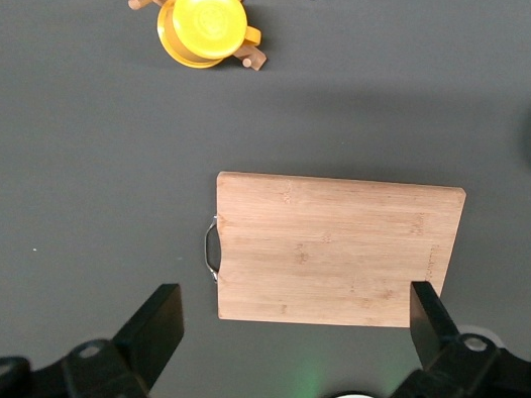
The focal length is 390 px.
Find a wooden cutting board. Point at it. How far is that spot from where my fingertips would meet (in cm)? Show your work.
Where the fingertips would meet: at (297, 307), depth ~ 16.4 cm
Wooden cutting board: at (317, 251), depth ~ 55.3 cm
Forward = object depth - fingertip depth = 55.3 - 16.4 = 38.9 cm
Right of the fingertips ~ 0.4 cm
Down from the fingertips ~ 6.6 cm
Distance = sqrt(forward**2 + right**2 + down**2) = sqrt(38.9**2 + 0.4**2 + 6.6**2) = 39.5 cm
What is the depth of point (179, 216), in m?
0.538
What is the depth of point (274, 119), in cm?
49.3
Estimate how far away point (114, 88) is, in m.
0.471
